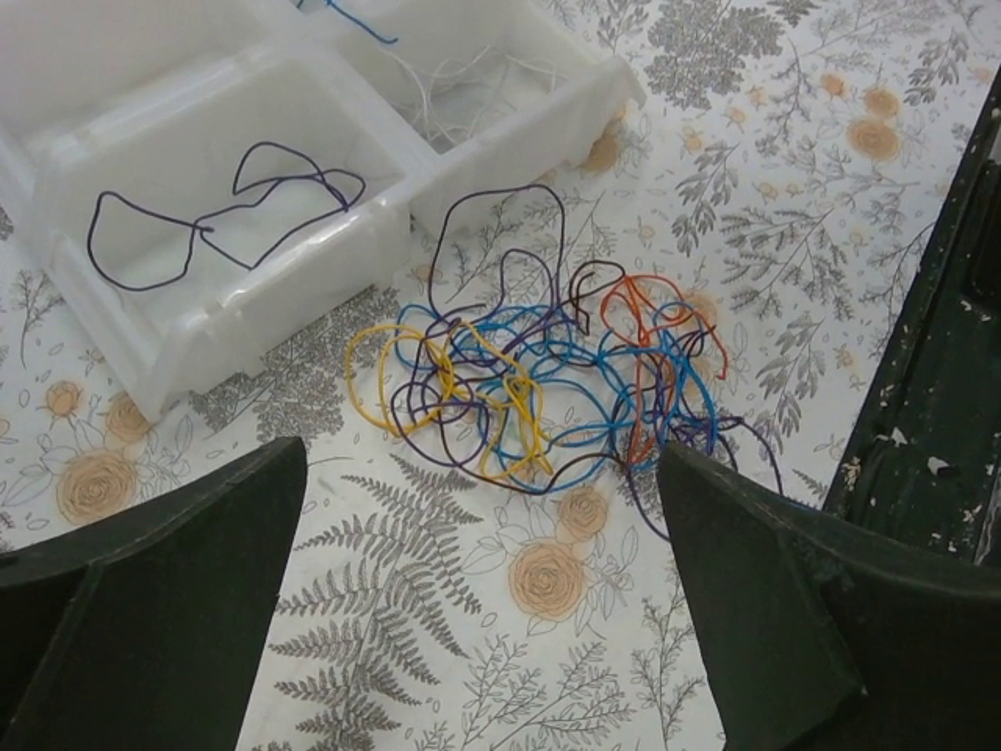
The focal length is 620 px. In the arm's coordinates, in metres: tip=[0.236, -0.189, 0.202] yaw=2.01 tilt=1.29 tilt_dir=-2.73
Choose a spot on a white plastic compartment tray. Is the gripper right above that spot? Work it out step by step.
White plastic compartment tray: pixel (279, 63)
Where the gripper would land: (454, 558)
Gap right in the image ~ -0.104 m
Gap up in the image ~ 0.245 m
Image right, in the arm's axes = (cos(yaw), sin(yaw)) = (cos(2.01), sin(2.01)) = (-0.425, 0.905)
Image up, in the arm's axes = (-sin(yaw), cos(yaw)) = (-0.905, -0.425)
Move = gap right * image right + gap up * image up = -0.104 * (-0.425, 0.905) + 0.245 * (-0.905, -0.425) = (-0.178, -0.198) m
New position = tip + move = (0.236, -0.189) + (-0.178, -0.198) = (0.058, -0.387) m
Distance to move = sqrt((-0.178)**2 + (-0.198)**2) = 0.266 m
Lined up (within 0.02 m)? 0.266 >= 0.02, so no
